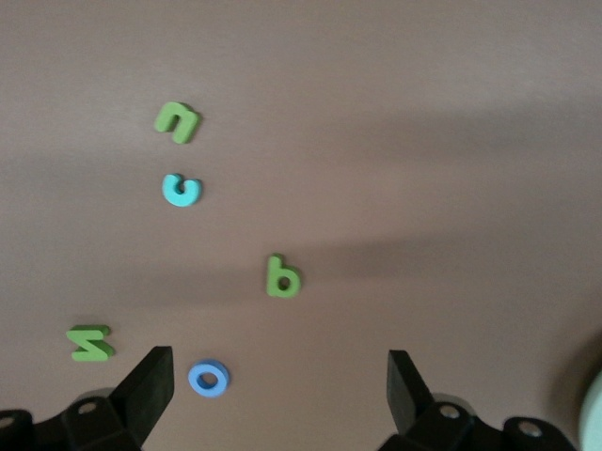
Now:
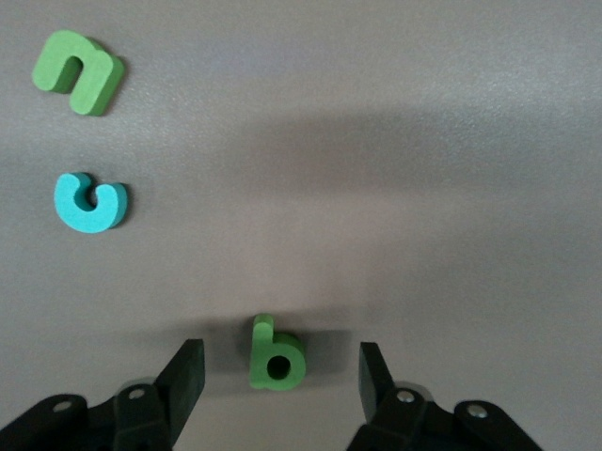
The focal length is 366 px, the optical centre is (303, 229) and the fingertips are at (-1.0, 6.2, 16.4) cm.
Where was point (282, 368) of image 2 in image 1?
[287, 285]
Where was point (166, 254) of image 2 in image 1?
[221, 218]
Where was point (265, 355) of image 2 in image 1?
[276, 275]
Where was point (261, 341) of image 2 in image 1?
[274, 267]
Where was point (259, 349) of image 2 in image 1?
[273, 272]
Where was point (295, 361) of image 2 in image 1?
[294, 279]
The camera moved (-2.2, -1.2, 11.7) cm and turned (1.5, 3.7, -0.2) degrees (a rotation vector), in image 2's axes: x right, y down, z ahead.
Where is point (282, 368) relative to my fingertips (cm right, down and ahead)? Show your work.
Match in image 1: (287, 285)
Lens distortion: small
Corrected for the turn = (287, 285) rotated by (-1.5, -3.7, 0.2) degrees = (263, 295)
Shift in y = 295 − 368 = -73 px
Pixels from centre = 295 − 229 = 66 px
Depth = (focal length × move down − pixels from centre × move ahead) ÷ shift = (366 × (-1.2) − 66 × 11.7) ÷ (-73) = (-439.2 − 772.2) ÷ (-73) = -1211.4 ÷ (-73) = 16.6 cm
Right of the camera = (x − centre x) × depth ÷ focal length = (282 − 303) × 16.6 ÷ 366 = -1.0 cm
Down from the camera = (y − centre y) × depth ÷ focal length = (368 − 229) × 16.6 ÷ 366 = 6.3 cm
Offset = (right, down, depth) − fingertips = (-1.0, 6.3, 16.6) − (-1.0, 6.2, 16.4) = (0.0, 0.1, 0.2) cm
Between the fingers? yes
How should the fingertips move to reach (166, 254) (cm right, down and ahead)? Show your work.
Match in image 1: (221, 218)
Lens distortion: small
Corrected for the turn = (221, 218) rotated by (-1.5, -3.7, 0.2) degrees = (196, 227)
Shift in x = 196 − 166 = 30 px
Pixels from centre = 196 − 303 = -107 px
Depth = (focal length × move right − pixels from centre × move ahead) ÷ shift = (366 × (-2.2) − (-107) × 11.7) ÷ 30 = (-805.2 − (-1251.9)) ÷ 30 = 446.7 ÷ 30 = 14.9 cm
Right of the camera = (x − centre x) × depth ÷ focal length = (166 − 303) × 14.9 ÷ 366 = -5.6 cm
Down from the camera = (y − centre y) × depth ÷ focal length = (254 − 229) × 14.9 ÷ 366 = 1.0 cm
Offset = (right, down, depth) − fingertips = (-5.6, 1.0, 14.9) − (-1.0, 6.2, 16.4) = (-4.6, -5.2, -1.5) cm
Between the fingers? no
